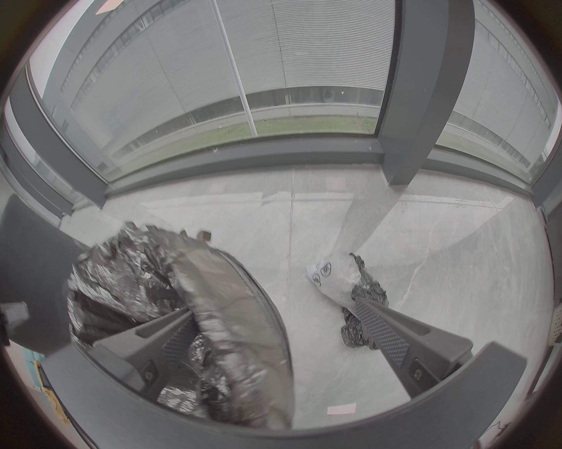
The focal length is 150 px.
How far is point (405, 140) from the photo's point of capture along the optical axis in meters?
0.24

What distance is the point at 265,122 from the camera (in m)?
0.39

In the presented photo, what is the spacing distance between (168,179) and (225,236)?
0.39 metres

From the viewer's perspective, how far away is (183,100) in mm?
311

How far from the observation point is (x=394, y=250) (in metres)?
0.28

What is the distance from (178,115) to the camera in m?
0.35

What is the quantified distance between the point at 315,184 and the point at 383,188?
18.2cm

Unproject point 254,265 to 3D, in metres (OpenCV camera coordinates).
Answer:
(-0.055, 0.085, 0.314)

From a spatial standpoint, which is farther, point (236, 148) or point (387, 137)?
point (236, 148)

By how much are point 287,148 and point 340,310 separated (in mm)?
408

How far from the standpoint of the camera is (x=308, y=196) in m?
0.37

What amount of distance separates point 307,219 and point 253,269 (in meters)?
0.16

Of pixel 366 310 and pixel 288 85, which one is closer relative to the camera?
pixel 366 310

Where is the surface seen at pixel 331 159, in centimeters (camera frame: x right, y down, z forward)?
(13.9, -18.0, 38.4)

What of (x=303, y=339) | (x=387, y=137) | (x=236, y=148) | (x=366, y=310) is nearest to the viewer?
(x=366, y=310)

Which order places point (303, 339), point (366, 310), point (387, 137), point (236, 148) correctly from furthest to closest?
point (236, 148)
point (387, 137)
point (303, 339)
point (366, 310)

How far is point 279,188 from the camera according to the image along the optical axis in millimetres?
390

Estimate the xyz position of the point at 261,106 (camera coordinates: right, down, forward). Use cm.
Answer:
(-5.2, -32.1, 34.4)

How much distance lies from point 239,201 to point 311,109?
1.041 ft

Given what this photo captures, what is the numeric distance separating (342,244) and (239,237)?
230 mm

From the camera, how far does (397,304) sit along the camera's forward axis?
22.9cm

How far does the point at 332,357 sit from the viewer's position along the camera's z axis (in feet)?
0.69
